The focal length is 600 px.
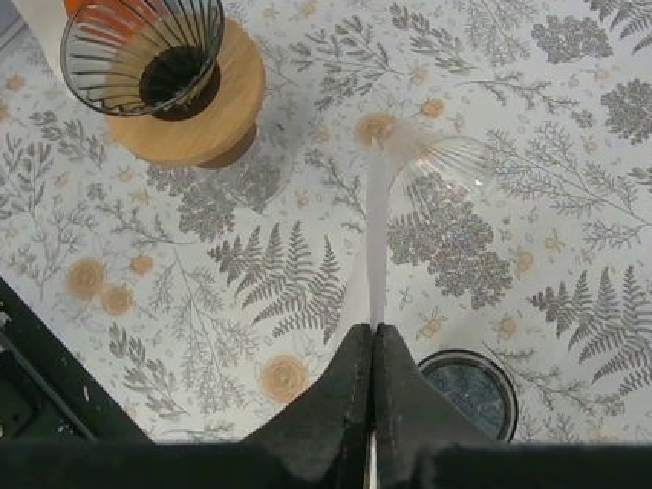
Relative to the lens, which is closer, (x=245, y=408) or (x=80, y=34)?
(x=80, y=34)

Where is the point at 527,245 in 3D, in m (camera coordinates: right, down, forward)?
(0.171, 0.001, 0.497)

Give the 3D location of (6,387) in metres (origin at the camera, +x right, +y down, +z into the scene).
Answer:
(-0.283, 0.128, 0.553)

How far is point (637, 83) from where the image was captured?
0.517m

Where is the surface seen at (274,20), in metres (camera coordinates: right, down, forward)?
(-0.050, -0.225, 0.616)

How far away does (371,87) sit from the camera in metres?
0.571

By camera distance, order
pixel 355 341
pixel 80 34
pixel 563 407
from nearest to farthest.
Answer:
1. pixel 355 341
2. pixel 80 34
3. pixel 563 407

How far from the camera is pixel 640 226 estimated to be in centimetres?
48.0

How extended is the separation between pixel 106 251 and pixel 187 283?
9.0cm

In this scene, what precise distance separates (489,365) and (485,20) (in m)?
0.356

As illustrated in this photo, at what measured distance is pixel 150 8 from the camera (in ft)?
1.380

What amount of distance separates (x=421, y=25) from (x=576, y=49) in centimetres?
14.7

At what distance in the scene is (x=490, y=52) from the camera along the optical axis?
21.87 inches

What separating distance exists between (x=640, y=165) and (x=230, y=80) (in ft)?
1.135

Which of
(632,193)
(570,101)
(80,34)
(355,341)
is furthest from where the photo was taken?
(570,101)

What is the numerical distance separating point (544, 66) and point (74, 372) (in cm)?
51.0

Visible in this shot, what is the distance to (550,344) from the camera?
0.469m

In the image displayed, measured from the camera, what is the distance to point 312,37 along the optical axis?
23.65 inches

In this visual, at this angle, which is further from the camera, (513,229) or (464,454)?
(513,229)

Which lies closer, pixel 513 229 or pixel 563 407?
pixel 563 407

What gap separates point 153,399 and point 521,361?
314 millimetres

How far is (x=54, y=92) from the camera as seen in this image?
648 mm

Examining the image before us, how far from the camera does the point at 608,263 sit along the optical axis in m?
0.478
